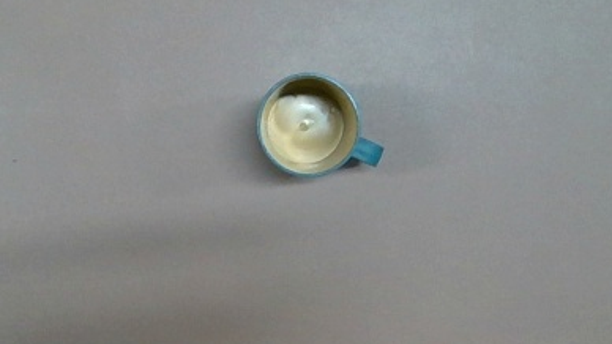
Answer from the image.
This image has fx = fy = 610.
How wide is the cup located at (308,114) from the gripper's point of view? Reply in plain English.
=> The span of the cup located at (308,114) from edge to edge is 9.0 centimetres.
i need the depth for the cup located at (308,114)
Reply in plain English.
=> The cup located at (308,114) has a depth from the camera of 57.3 centimetres.
